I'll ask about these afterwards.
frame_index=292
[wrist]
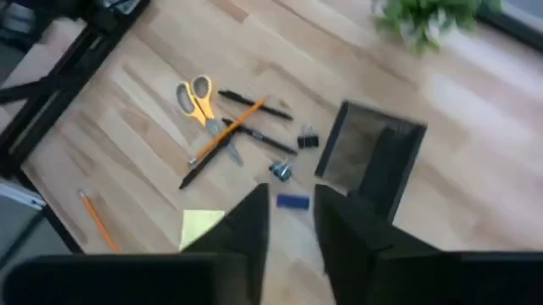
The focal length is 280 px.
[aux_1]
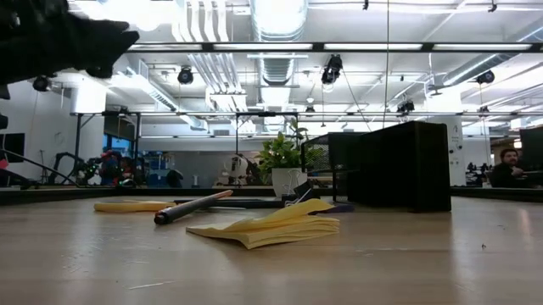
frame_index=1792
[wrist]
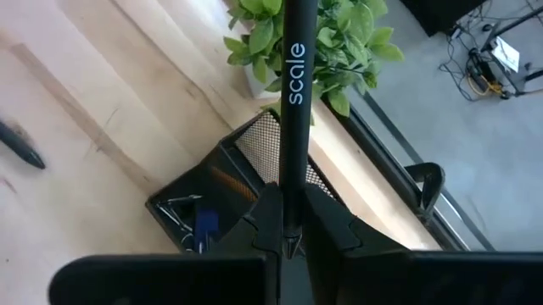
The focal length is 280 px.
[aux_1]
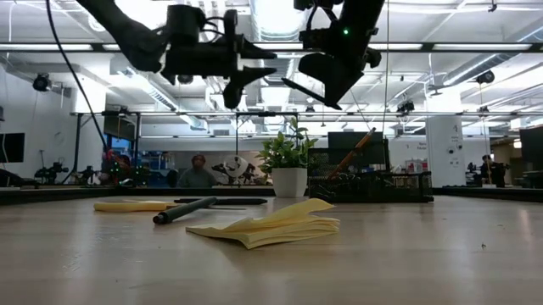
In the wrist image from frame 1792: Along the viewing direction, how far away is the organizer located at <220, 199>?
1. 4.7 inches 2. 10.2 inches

2.

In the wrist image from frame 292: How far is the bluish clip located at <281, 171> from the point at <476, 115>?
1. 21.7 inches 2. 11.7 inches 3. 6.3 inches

2.

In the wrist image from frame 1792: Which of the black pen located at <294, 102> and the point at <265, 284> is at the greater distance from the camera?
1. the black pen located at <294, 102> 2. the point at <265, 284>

1.

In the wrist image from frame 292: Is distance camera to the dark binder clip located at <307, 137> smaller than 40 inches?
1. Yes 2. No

1.

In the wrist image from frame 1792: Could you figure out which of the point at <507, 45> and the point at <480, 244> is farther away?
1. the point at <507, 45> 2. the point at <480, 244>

1.

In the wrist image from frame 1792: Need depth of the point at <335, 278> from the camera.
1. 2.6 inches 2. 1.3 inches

1.

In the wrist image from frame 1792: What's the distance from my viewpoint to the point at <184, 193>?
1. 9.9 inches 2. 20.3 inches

1.

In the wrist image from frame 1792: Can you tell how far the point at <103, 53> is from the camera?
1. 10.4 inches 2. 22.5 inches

1.

